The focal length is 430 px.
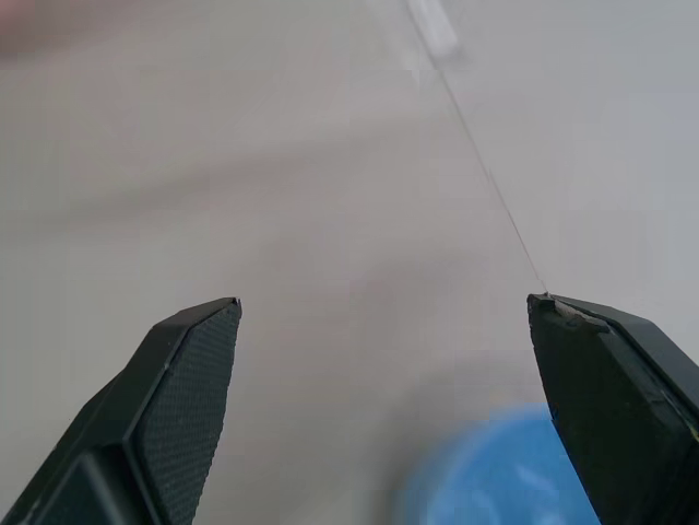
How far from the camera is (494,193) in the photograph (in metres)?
0.281

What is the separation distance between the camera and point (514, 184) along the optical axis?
0.291 m

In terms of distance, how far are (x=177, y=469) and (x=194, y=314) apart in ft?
0.095

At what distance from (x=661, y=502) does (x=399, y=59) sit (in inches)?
10.43

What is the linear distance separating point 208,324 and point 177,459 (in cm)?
2.5

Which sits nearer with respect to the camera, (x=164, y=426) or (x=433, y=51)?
(x=164, y=426)

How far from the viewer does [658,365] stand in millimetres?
64

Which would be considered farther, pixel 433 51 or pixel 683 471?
pixel 433 51

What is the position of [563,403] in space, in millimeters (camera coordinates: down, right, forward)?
(27, 43, 85)

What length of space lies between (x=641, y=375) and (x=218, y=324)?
75 millimetres

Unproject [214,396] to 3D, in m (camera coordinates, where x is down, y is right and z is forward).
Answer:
(0.026, -0.025, 0.085)

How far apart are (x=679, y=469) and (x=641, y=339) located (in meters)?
0.019

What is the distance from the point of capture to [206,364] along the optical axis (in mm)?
81

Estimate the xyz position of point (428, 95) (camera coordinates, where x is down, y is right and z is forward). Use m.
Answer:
(-0.107, 0.055, 0.274)

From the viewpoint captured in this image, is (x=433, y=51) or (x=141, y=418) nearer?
(x=141, y=418)

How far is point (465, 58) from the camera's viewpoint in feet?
0.970

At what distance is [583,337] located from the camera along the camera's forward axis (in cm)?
7.7

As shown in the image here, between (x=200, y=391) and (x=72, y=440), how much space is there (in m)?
0.022

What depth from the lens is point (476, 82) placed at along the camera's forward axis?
11.63 inches

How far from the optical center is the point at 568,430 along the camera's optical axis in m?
0.082

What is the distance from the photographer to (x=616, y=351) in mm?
69
